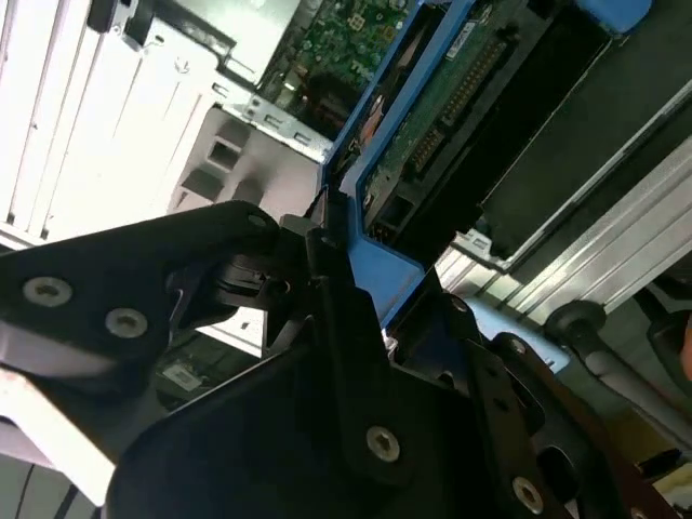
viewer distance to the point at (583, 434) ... 4 inches
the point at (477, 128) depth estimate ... 5 inches
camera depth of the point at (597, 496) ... 3 inches
